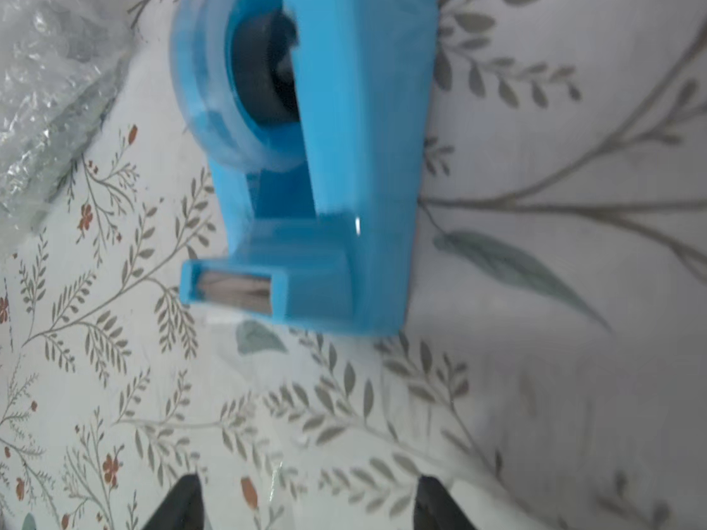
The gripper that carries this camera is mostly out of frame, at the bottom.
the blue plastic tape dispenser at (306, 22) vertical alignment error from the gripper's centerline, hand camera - up 0.090m
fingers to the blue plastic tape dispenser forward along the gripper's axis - 0.037m
